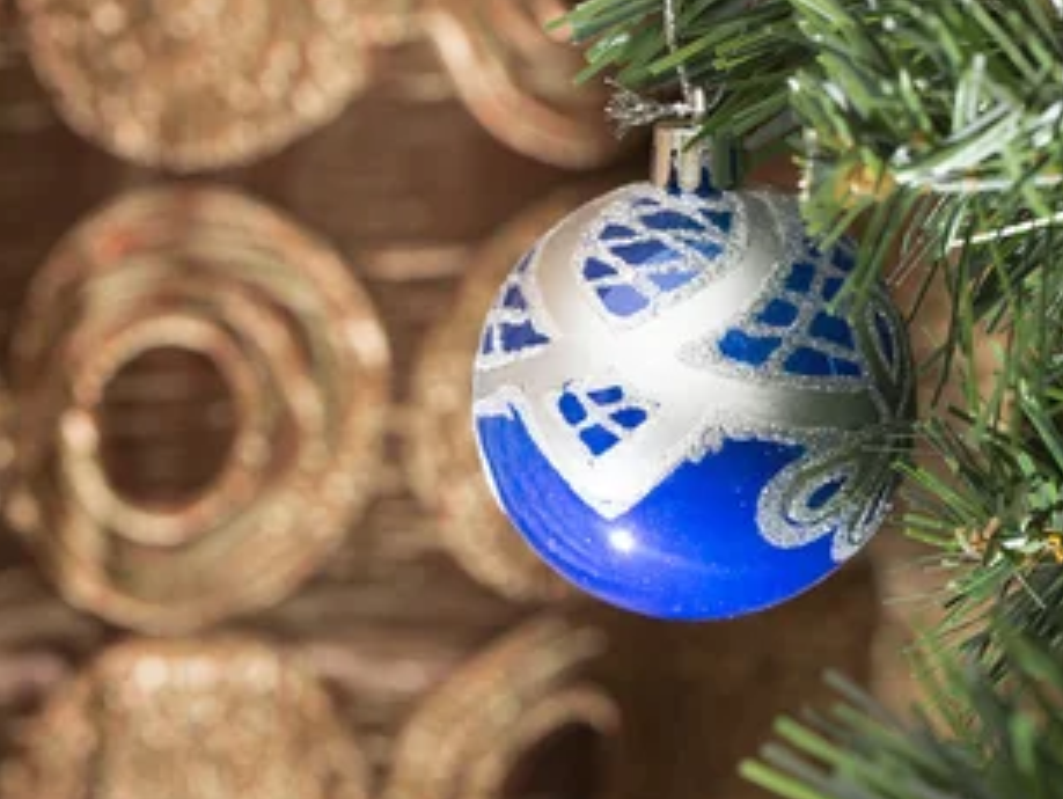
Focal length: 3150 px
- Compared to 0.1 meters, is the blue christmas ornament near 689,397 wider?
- No.
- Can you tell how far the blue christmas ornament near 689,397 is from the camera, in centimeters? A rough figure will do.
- I'd estimate 45 centimeters.
